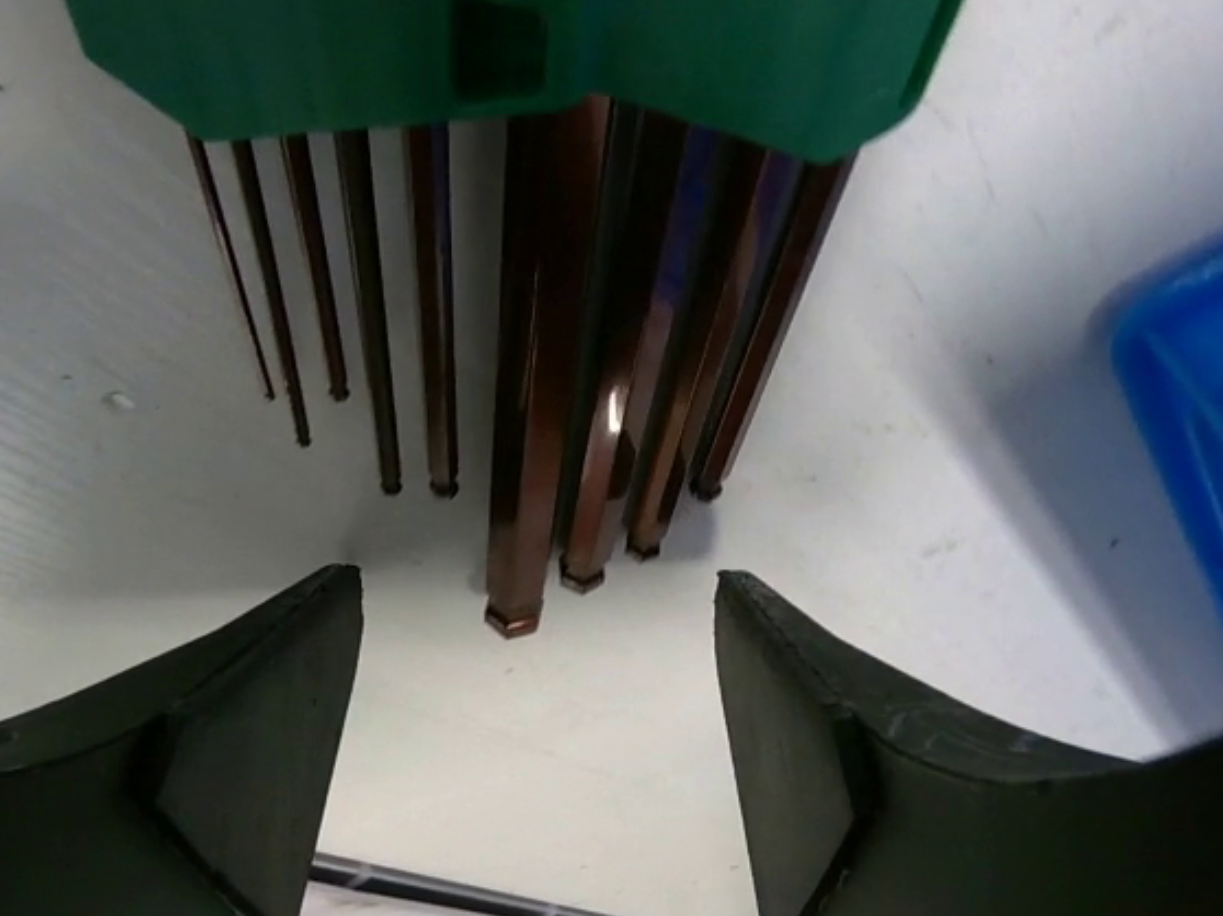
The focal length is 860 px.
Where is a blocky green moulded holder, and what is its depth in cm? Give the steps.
Position in the image: (803, 55)
Edge pixels: (90, 58), (934, 58)
Apparent span = 934 − 90 = 844 px
Real span ≈ 7.6 cm
Distance from the camera = focal length × real span ÷ apparent span = 860 × 7.6 ÷ 844 = 7.7 cm
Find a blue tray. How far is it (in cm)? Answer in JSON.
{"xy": [1197, 349], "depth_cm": 11.1}
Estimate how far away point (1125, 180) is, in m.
0.106
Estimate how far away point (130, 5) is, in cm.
7.0
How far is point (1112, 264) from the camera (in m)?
0.116
